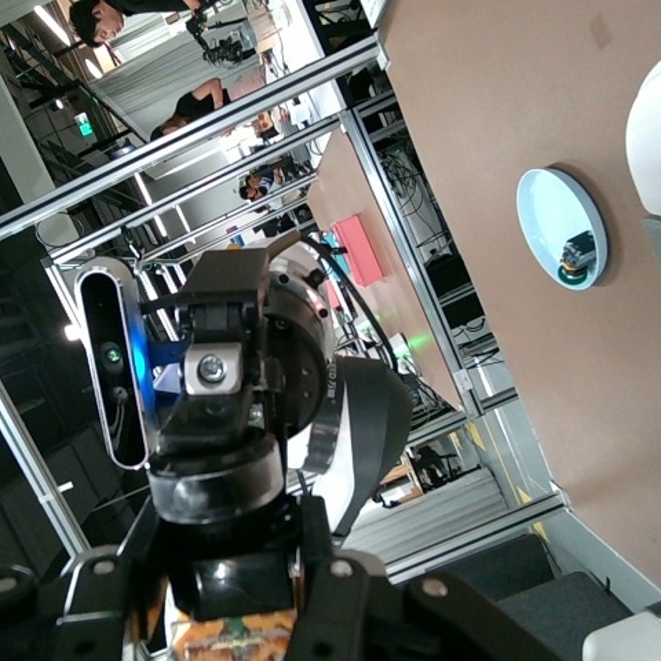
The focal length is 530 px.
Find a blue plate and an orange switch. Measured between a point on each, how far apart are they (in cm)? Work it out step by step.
Blue plate: pixel (554, 207), depth: about 75.1 cm
Orange switch: pixel (237, 641), depth: about 13.4 cm
Offset across the image: about 48.0 cm
Depth offset = 75.1 - 13.4 = 61.7 cm
Total distance = sqrt(offset across the image^2 + depth offset^2) = sqrt(48.0^2 + 61.7^2) = 78.2 cm
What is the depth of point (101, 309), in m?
0.223
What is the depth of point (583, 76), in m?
0.591
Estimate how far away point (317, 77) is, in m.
1.180
